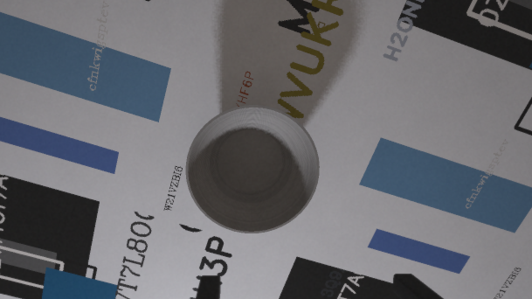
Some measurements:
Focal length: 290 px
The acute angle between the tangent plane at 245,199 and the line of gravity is 31 degrees.
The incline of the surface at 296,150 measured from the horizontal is 60 degrees.
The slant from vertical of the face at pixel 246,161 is 90 degrees.
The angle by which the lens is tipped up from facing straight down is 13 degrees.
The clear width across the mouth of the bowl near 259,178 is 9.1cm.
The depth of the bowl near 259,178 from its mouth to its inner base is 3.5cm.
